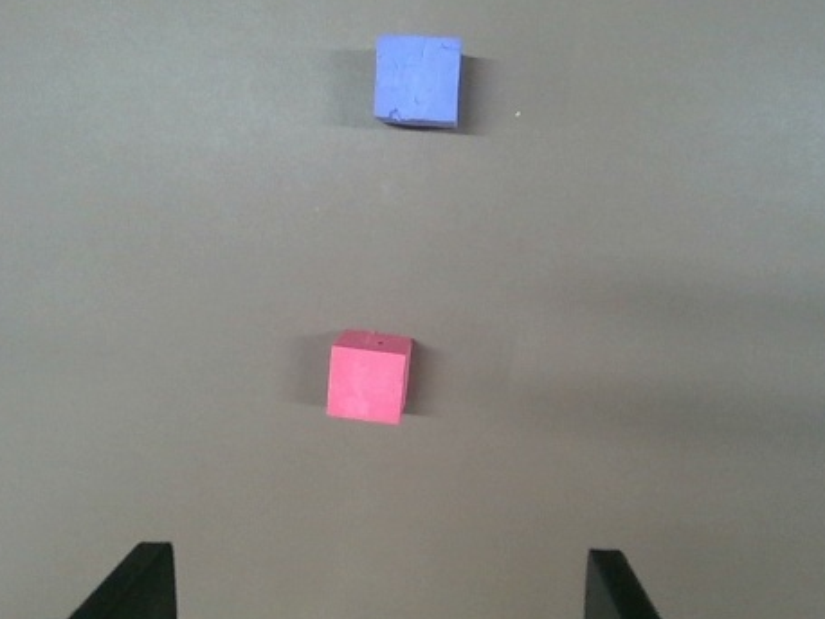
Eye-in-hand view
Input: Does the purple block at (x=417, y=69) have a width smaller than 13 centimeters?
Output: yes
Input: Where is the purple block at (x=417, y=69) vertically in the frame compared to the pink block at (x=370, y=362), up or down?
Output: up
